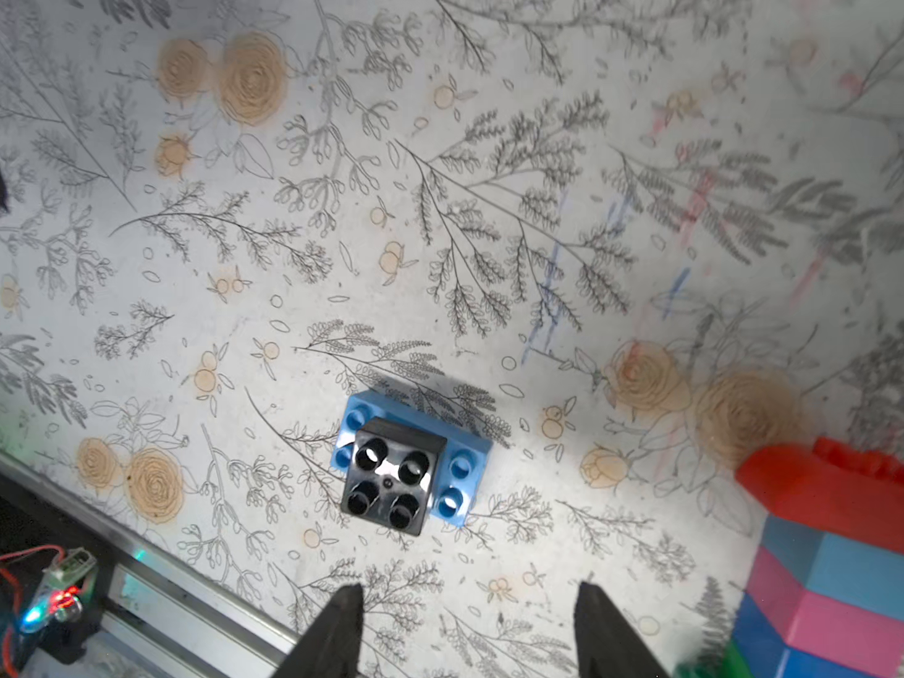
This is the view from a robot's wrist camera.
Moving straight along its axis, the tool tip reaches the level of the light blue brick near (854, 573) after 2.9 cm.
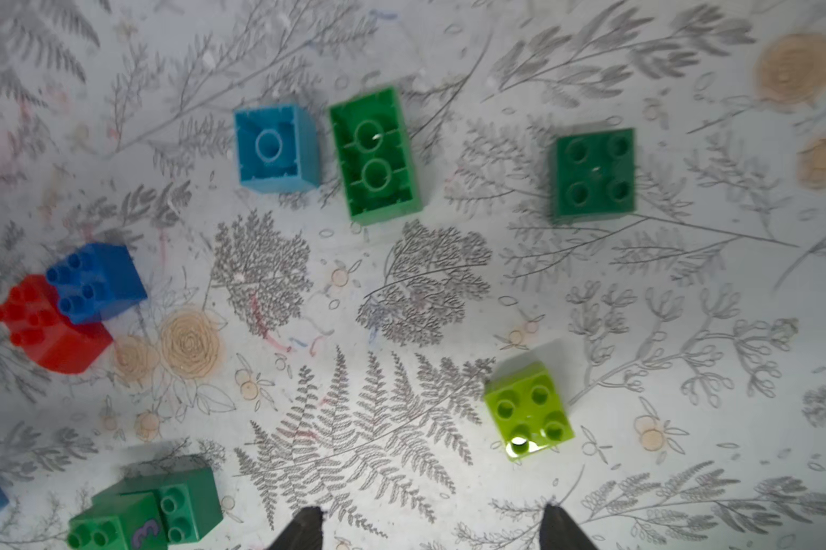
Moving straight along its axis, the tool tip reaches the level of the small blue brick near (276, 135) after 12.2 cm.
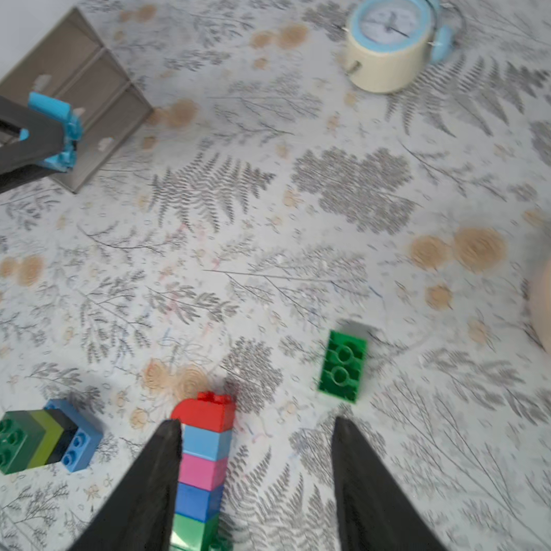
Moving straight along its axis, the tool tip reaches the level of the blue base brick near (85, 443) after 14.7 cm.
